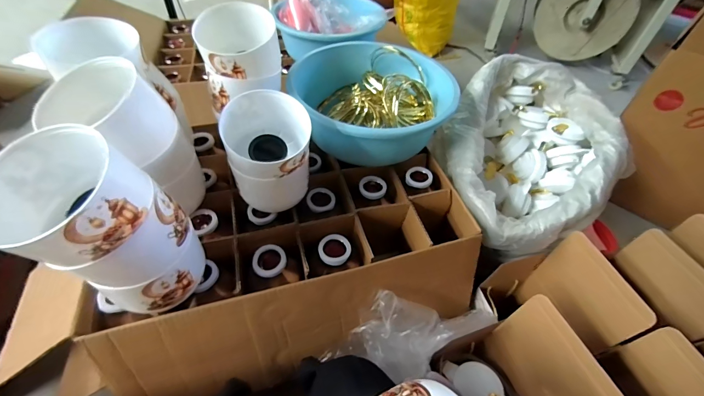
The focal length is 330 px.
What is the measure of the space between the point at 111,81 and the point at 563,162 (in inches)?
38.76

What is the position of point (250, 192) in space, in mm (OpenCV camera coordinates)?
(-185, -11, 603)

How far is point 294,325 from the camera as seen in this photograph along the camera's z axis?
0.589 metres

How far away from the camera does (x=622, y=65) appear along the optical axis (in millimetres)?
1910

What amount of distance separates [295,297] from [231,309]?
10.4 centimetres

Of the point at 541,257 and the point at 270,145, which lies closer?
the point at 270,145

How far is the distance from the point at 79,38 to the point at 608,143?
3.378 ft

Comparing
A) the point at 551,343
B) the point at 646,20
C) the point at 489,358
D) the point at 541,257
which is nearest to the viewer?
the point at 551,343

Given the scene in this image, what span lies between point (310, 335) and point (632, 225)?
1.338 m

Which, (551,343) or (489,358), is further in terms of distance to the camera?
(489,358)

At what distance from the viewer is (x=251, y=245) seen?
2.002 ft

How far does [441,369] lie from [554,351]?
200 millimetres

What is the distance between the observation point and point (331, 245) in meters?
0.602

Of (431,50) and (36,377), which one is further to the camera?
(431,50)

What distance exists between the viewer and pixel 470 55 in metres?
2.186

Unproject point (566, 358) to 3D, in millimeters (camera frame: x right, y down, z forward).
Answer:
(333, 248, 509)

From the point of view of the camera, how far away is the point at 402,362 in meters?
0.594

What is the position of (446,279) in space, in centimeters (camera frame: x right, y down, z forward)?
(18.6, 16.1, 64.9)

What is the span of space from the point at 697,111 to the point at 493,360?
105.9 cm

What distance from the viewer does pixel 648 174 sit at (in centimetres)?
132.2

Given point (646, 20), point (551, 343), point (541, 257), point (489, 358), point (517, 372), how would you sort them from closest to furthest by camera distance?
point (551, 343)
point (517, 372)
point (489, 358)
point (541, 257)
point (646, 20)

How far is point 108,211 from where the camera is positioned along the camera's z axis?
0.336 meters

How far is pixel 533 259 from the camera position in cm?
75.9
